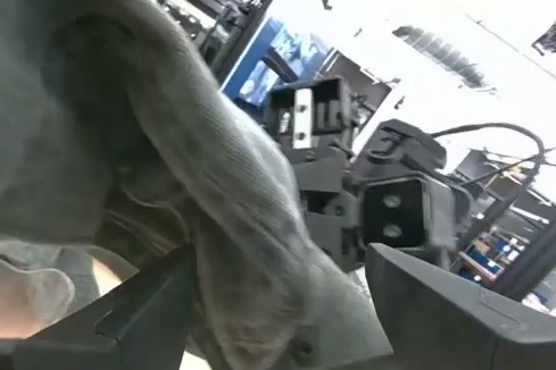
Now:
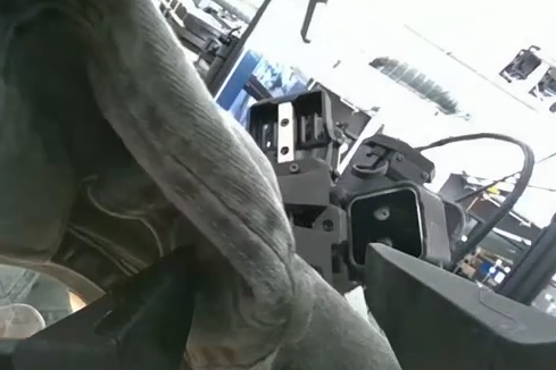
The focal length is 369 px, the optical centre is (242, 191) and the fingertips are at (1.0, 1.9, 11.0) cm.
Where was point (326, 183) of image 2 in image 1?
[340, 170]
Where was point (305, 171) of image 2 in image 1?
[320, 159]
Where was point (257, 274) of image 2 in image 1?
[275, 272]
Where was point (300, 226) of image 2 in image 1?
[313, 212]
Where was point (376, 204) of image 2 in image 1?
[386, 192]
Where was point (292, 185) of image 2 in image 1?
[307, 173]
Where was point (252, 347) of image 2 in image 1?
[269, 327]
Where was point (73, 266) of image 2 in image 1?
[108, 246]
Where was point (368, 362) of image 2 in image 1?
[368, 336]
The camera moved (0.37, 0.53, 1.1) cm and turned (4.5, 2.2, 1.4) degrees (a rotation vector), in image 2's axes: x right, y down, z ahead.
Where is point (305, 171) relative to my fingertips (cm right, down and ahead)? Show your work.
Same point in image 1: (320, 159)
Lens distortion: small, but the point shifts too little to triangulate reliably
Depth ≈ 21.0 cm
Right of the camera = (x - centre x) · depth / focal length = (305 - 242) · 21.0 / 369 = 3.6 cm
Down from the camera = (y - centre y) · depth / focal length = (171 - 191) · 21.0 / 369 = -1.1 cm
From the fingertips = (right, down, depth) - fingertips = (3.6, -1.1, 21.0) - (1.0, 1.9, 11.0) = (2.6, -3.0, 10.0) cm
Between the fingers? no
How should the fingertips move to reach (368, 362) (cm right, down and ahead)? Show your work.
Same point in image 1: (368, 336)
Lens distortion: small
Without the rotation = (368, 336) rotated by (-4.5, -2.2, -1.4) degrees = (360, 365)
Disparity in x = 360 - 368 = -8 px, too small to triangulate
Depth ≈ 11.0 cm
Right of the camera = (x - centre x) · depth / focal length = (368 - 242) · 11.0 / 369 = 3.8 cm
Down from the camera = (y - centre y) · depth / focal length = (362 - 191) · 11.0 / 369 = 5.1 cm
From the fingertips = (right, down, depth) - fingertips = (3.8, 5.1, 11.0) - (1.0, 1.9, 11.0) = (2.8, 3.2, 0.0) cm
Between the fingers? no
